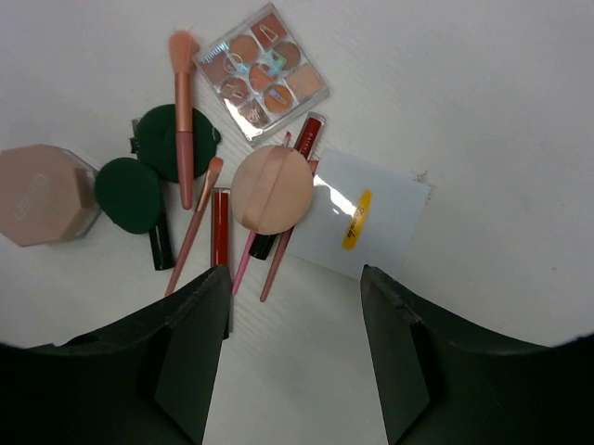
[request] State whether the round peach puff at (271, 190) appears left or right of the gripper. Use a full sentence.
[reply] In the photo, the round peach puff at (271, 190) is found to the left of the gripper.
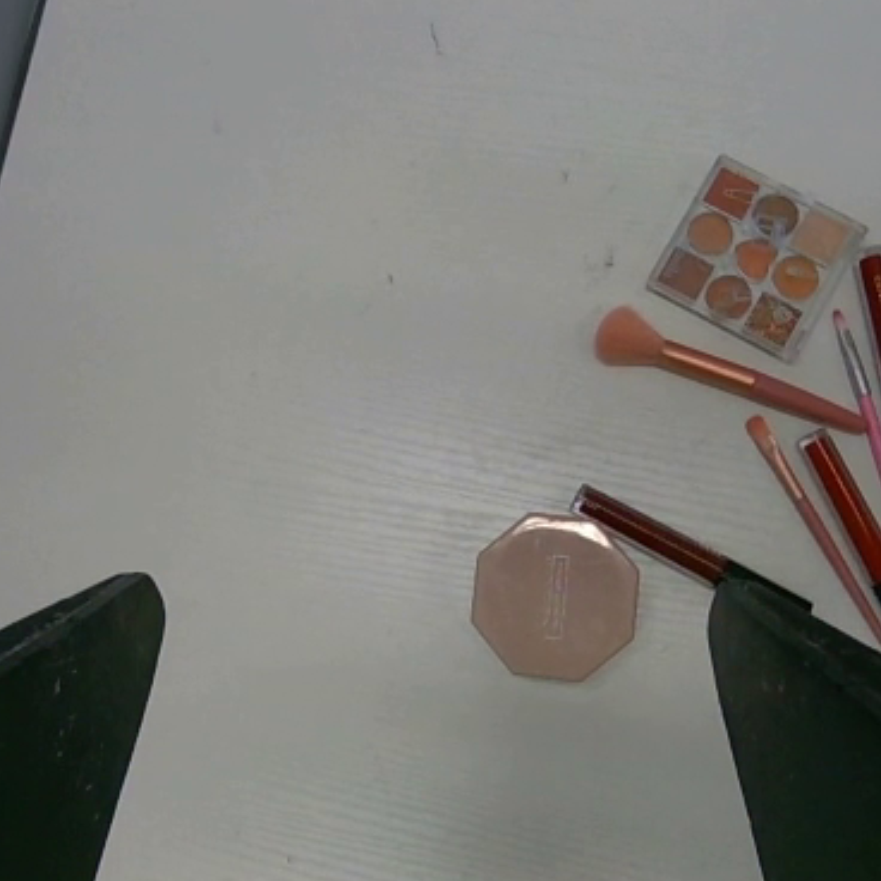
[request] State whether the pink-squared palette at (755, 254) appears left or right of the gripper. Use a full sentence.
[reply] In the photo, the pink-squared palette at (755, 254) is found to the right of the gripper.
